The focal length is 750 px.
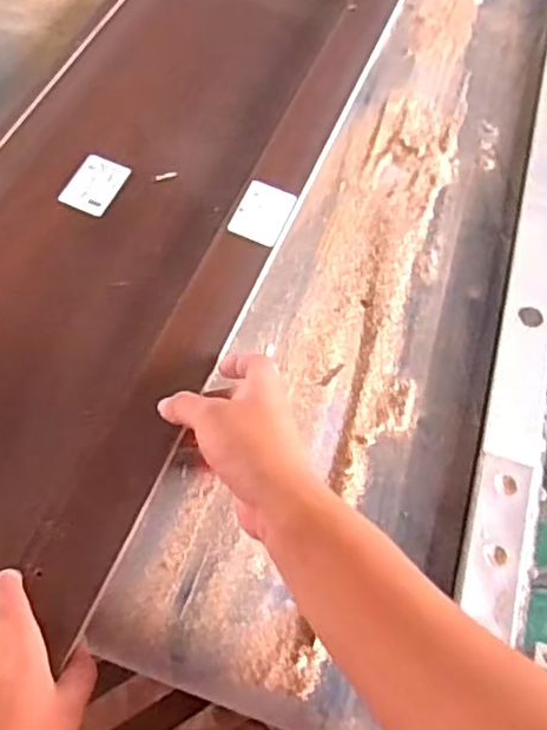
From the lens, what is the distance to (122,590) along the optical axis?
1.664 feet

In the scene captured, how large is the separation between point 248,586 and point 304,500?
5.38 inches

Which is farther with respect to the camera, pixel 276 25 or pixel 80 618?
pixel 276 25

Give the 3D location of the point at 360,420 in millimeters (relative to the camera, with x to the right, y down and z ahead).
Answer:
(65, 43, 599)

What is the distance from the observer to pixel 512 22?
888 millimetres

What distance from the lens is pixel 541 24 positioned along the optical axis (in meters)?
0.89

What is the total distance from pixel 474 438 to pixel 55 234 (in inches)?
14.80

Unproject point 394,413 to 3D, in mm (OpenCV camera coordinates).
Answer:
(93, 38, 609)

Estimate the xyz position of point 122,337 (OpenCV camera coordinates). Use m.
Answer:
(-0.117, -0.021, 0.569)

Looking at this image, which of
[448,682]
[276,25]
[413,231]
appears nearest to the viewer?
[448,682]

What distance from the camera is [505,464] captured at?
1.917 ft

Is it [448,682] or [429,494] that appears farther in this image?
[429,494]

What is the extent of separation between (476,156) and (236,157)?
0.819 ft

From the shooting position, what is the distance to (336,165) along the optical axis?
733 mm

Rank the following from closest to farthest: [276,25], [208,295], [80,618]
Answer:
[80,618], [208,295], [276,25]

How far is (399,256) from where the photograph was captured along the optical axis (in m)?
0.69

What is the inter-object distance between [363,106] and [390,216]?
0.14 metres

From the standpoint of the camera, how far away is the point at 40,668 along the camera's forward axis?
40.4 cm

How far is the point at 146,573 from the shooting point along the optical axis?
20.26 inches

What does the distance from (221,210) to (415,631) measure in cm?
38.0

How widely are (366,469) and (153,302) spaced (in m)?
0.21

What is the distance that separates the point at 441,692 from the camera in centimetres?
38.5

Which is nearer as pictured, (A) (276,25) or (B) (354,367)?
(B) (354,367)
